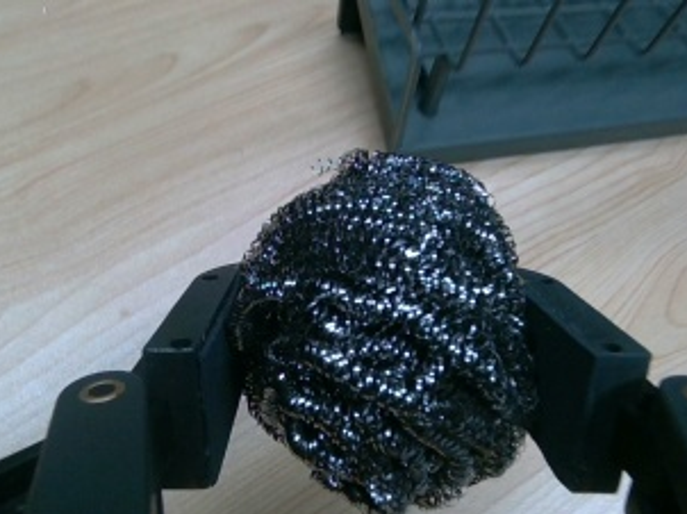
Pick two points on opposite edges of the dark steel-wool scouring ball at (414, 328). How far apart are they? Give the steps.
Real span ≈ 4.7 cm
Endpoints: (246, 371), (524, 301)
Span in the image = √((524 - 246)² + (371 - 301)²) = 287 px
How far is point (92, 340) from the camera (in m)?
0.170
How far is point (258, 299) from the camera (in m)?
0.078
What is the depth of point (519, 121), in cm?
21.8
